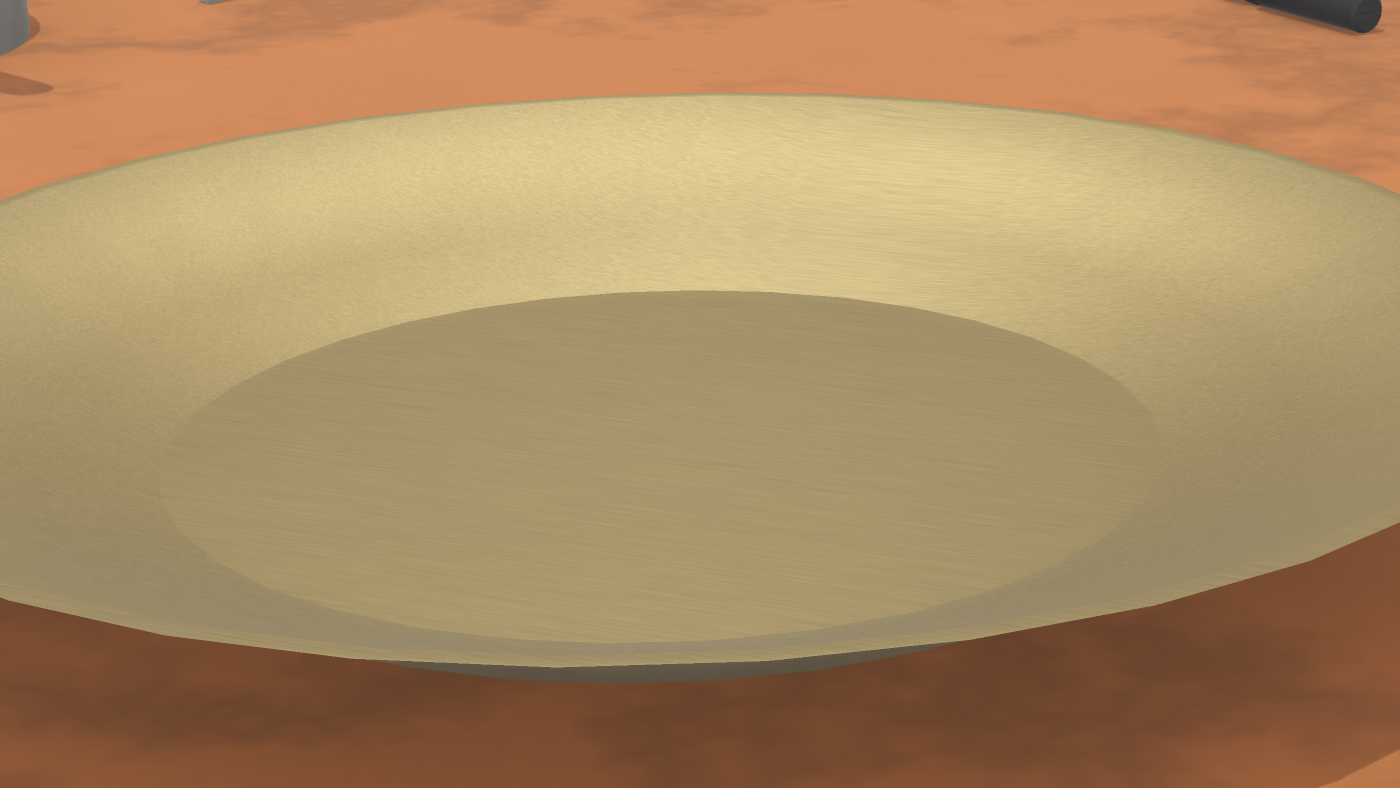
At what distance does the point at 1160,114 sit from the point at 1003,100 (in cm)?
3.4

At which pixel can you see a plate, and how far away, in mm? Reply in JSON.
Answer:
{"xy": [687, 381], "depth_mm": 452}

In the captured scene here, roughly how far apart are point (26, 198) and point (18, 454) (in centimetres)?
8.2

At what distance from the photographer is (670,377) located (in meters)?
0.454

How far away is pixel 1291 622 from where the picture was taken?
0.372m

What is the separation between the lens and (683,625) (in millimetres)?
366

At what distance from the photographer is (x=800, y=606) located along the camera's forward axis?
371mm

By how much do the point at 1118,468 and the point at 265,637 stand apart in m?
0.144

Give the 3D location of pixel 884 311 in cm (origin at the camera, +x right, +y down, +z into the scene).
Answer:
(3.0, -1.3, 48.3)

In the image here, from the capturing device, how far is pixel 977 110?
0.522 metres

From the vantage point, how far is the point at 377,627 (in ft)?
1.193

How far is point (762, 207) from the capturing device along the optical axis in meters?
0.513

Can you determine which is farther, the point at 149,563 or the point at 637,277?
the point at 637,277

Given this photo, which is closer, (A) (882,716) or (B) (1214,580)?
(B) (1214,580)

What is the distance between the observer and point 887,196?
1.675 ft

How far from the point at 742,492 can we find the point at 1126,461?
0.054 metres

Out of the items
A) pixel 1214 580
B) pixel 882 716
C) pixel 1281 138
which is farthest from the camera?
pixel 1281 138

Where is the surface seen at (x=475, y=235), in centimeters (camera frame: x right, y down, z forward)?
(-3.8, -2.7, 50.7)
